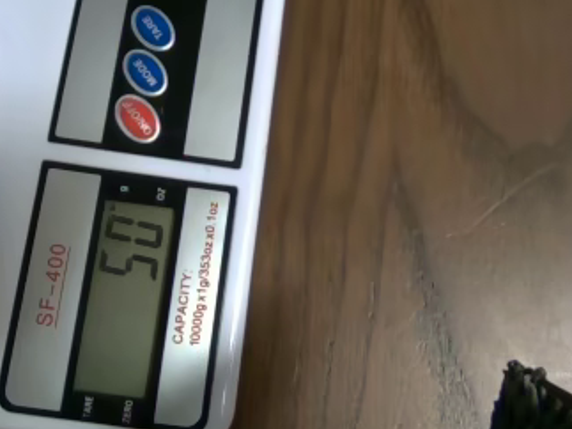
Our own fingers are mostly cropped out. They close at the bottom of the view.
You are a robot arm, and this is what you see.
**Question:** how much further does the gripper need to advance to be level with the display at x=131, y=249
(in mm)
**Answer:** The along-axis distance from the fingertips to the display at x=131, y=249 works out to 67 mm.

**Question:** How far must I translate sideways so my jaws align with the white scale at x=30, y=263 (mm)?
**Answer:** The lateral offset of the white scale at x=30, y=263 from the gripper fingertips is 54 mm left.

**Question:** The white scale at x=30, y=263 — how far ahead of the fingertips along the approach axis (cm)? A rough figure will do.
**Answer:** Counting only the direction the gripper points, the white scale at x=30, y=263 is ahead of the jaw tips by 6 cm.

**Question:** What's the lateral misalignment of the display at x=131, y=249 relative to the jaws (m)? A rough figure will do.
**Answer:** Centering the tool tip on the display at x=131, y=249 calls for a sideways translation of 0.03 m left.

